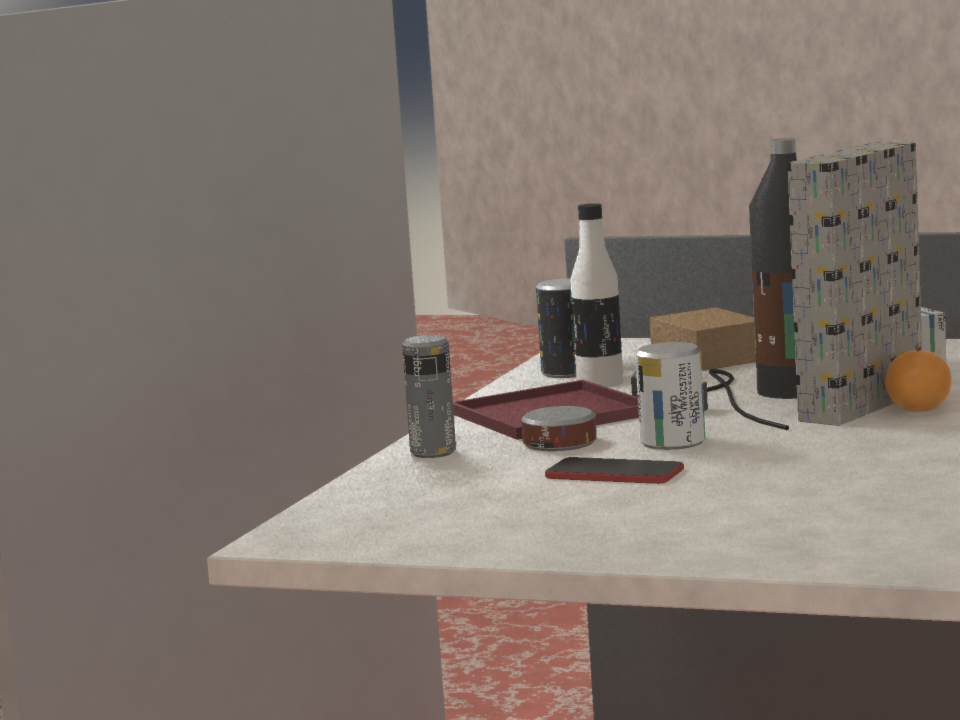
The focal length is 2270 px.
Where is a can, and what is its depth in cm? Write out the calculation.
Pixel: (559, 428)
Edge pixels: (522, 428), (595, 428)
Apparent size = 595 - 522 = 73 px
Real size ≈ 8.3 cm
Depth = focal length · real size / apparent size = 2270 · 8.3 / 73 = 258.1 cm
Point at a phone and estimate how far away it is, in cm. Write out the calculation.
Pixel: (614, 470)
Edge pixels: (550, 467), (678, 472)
Apparent size = √((678 - 550)² + (472 - 467)²) = 128 px
Real size ≈ 14.4 cm
Depth = focal length · real size / apparent size = 2270 · 14.4 / 128 = 255.4 cm
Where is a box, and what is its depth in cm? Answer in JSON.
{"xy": [711, 334], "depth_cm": 294.8}
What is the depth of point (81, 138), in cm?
245.6
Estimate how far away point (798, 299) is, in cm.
260.2
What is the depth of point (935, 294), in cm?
310.0
